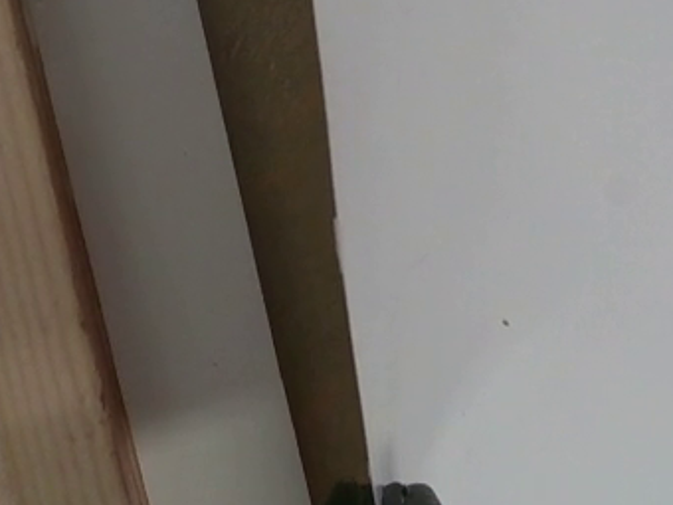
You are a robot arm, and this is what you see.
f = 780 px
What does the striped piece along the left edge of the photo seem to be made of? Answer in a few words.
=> Light wood
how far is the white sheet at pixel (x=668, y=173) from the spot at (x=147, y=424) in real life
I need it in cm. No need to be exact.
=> 11 cm
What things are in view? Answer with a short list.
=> Pale flat panels, a brown strip, a light tan board, dark gripper tips
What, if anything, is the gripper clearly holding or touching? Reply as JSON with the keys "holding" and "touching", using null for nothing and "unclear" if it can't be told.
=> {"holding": null, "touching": "unclear"}
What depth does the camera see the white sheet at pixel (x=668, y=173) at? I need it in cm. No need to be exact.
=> 15 cm
